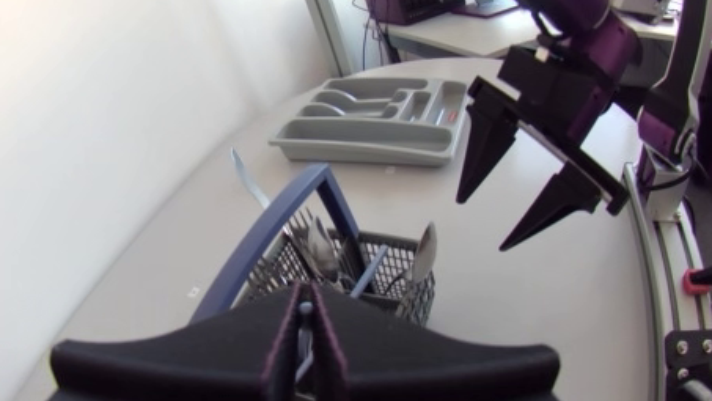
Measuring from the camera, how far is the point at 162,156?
2.379 ft

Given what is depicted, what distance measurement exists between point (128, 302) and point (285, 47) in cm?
96.4

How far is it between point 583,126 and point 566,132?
0.02m

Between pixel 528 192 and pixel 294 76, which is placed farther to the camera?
pixel 294 76

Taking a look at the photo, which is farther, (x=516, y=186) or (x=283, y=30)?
(x=283, y=30)

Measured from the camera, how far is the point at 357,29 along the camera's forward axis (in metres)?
1.50

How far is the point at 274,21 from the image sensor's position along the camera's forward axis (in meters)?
1.07

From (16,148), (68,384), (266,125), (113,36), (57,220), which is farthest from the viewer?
(266,125)

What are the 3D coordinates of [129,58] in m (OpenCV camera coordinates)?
(-0.480, -0.312, 0.615)

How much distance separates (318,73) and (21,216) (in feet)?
3.79

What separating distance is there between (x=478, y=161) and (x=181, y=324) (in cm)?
44.1

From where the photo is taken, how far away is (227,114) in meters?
0.91

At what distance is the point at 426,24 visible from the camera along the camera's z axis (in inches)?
49.45

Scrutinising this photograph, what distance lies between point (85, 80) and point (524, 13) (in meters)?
1.45

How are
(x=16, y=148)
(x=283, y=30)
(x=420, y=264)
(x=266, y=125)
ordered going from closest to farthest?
(x=420, y=264) < (x=16, y=148) < (x=266, y=125) < (x=283, y=30)

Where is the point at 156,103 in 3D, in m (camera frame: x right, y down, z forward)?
(-0.447, -0.225, 0.697)

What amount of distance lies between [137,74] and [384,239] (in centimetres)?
66.6

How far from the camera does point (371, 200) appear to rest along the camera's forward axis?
55.9 cm

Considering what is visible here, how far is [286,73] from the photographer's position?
116.0cm

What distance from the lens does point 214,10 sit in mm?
826

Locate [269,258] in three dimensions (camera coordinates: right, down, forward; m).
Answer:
(-0.085, 0.058, 0.344)

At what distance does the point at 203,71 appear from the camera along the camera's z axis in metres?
0.82

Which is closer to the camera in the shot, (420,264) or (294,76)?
(420,264)
